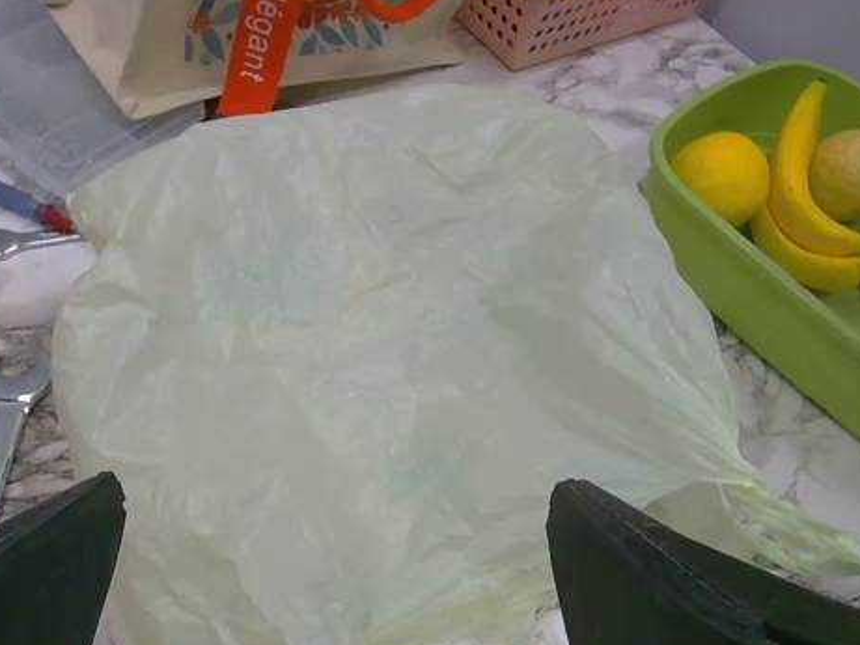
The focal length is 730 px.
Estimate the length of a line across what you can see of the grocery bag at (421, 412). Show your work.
Actual span: about 33.4 cm
Edges: (119, 595), (672, 262)
Span in pixels = sqrt((672 - 119)^2 + (595 - 262)^2) = 646 px
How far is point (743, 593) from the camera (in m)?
0.088
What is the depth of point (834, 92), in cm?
63.6
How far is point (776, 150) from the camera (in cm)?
57.8
